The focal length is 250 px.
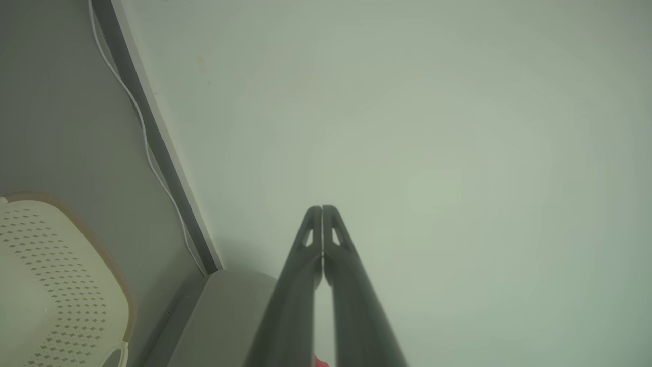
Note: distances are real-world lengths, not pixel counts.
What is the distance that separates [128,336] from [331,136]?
592 millimetres

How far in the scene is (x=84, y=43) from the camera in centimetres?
49.4

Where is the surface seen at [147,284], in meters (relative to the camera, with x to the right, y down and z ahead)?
(-0.488, 0.244, 0.654)

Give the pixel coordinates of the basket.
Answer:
(45,275)

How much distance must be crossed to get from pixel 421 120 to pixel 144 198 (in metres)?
0.766

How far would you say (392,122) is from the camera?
2.104 ft

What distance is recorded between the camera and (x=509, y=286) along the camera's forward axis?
91.6cm

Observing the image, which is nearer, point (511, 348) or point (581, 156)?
point (581, 156)

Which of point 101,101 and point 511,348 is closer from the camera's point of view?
point 101,101

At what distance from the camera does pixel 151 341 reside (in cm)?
64.4

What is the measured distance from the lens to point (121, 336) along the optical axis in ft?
1.323

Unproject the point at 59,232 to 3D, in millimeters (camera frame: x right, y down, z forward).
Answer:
(-384, 54, 333)

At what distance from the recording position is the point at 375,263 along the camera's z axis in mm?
901

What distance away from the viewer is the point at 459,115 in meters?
0.625

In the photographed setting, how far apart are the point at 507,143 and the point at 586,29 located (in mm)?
290

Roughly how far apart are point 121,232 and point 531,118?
1.059 metres

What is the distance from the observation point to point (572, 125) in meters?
0.621

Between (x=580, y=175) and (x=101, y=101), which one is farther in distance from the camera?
(x=580, y=175)
